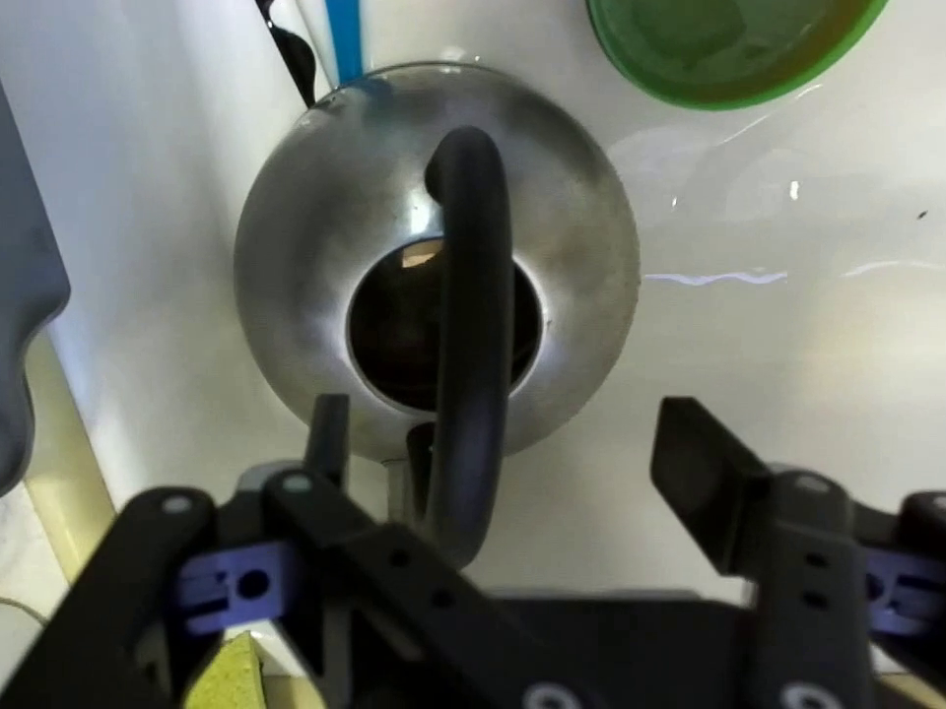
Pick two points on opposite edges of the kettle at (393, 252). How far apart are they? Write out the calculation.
Actual span ≈ 17.2 cm
Endpoints: (267, 160), (589, 396)
Span in pixels = √((589 − 267)² + (396 − 160)²) = 399 px
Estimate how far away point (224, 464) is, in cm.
37.1
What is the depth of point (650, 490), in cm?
45.1
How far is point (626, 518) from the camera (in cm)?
46.2
